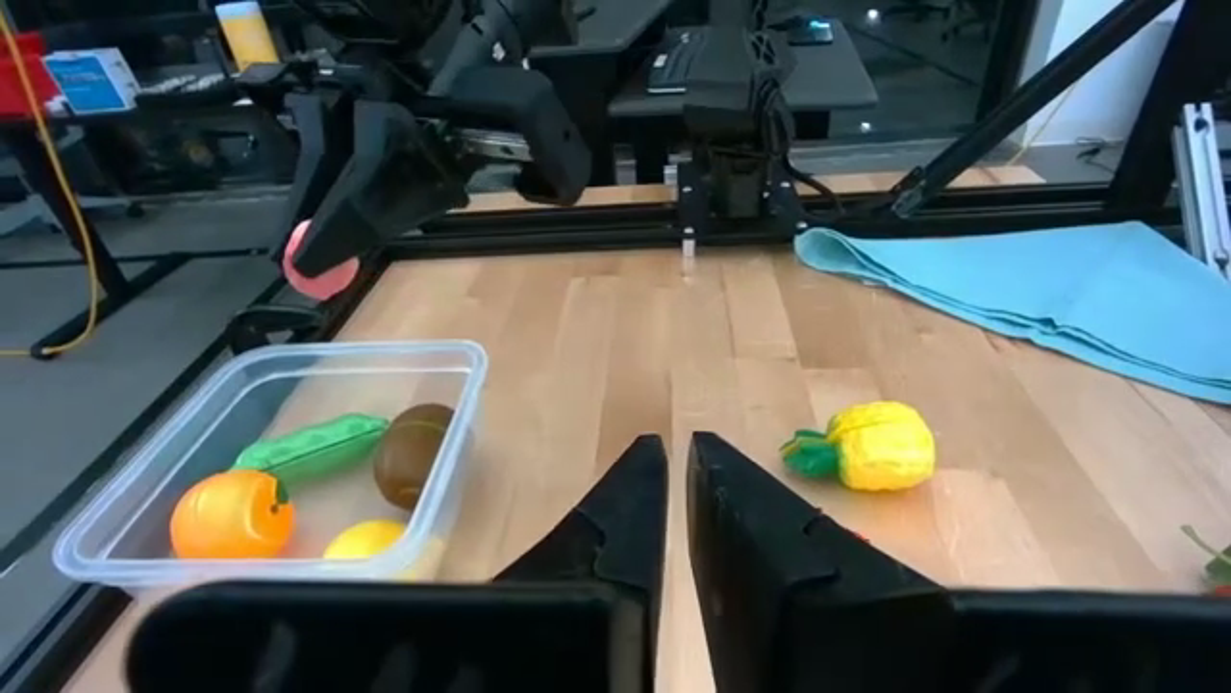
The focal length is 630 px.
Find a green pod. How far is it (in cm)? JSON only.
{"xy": [314, 447], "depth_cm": 37.3}
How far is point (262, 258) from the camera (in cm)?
263.5
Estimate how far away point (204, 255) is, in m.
2.718
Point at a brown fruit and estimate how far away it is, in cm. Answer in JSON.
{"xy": [412, 449], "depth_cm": 33.9}
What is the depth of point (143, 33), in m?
2.804
